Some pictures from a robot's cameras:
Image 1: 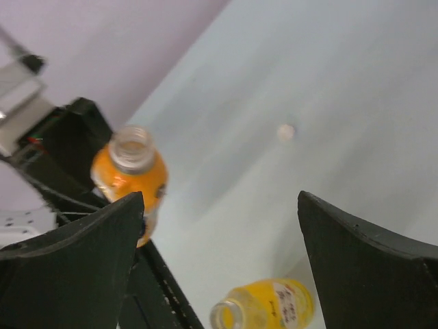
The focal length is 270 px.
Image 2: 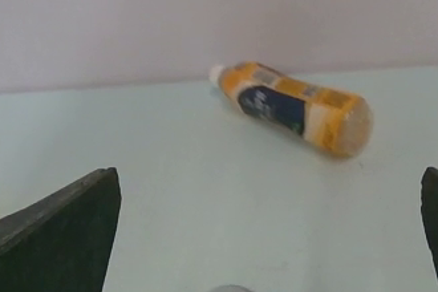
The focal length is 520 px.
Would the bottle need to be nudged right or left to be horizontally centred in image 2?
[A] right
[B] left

B

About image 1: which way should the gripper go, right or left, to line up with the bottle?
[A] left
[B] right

A

